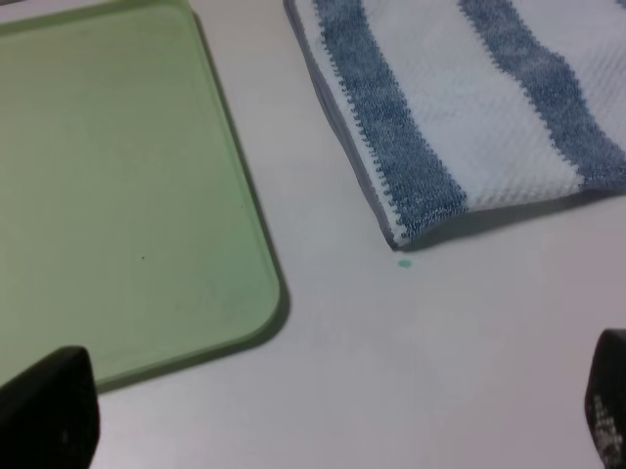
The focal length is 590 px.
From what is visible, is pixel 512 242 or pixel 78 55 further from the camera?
pixel 78 55

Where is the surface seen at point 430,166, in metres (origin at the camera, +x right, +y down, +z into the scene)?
(0.084, -0.053, 0.440)

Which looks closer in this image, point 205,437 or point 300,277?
point 205,437

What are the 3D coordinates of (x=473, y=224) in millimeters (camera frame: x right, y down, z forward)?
(116, -11, 440)

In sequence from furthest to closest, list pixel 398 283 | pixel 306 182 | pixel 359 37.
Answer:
pixel 359 37, pixel 306 182, pixel 398 283

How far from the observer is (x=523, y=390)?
1.210ft

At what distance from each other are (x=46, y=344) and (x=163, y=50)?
0.299 metres

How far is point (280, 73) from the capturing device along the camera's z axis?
0.541 meters

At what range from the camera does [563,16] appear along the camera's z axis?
0.542 metres

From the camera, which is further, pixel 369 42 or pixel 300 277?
pixel 369 42

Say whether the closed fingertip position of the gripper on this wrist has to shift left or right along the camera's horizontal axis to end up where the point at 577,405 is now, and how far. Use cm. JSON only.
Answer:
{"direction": "right", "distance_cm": 4.0}

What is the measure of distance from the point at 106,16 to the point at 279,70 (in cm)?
18.4

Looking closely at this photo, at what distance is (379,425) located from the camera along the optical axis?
358mm

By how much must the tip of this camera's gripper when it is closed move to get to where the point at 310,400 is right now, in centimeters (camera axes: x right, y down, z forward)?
(-0.8, 7.0, 24.3)

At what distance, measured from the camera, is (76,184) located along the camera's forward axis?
1.517 feet

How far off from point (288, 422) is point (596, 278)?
0.232 meters

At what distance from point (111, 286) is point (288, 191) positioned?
0.483 feet

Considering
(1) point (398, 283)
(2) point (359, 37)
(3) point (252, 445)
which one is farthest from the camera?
(2) point (359, 37)

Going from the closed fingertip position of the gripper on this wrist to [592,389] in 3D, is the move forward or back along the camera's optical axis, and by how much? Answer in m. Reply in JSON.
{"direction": "back", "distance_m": 0.021}

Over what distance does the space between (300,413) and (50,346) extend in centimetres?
16.8

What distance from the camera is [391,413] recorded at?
1.186 feet

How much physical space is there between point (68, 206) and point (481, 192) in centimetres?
30.5

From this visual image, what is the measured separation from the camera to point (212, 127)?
0.498 m

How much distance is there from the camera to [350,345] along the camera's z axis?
386 mm

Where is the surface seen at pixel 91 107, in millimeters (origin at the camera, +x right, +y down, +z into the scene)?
(-193, -112, 513)

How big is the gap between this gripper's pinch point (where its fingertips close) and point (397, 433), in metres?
0.251

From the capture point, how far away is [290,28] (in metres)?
0.577
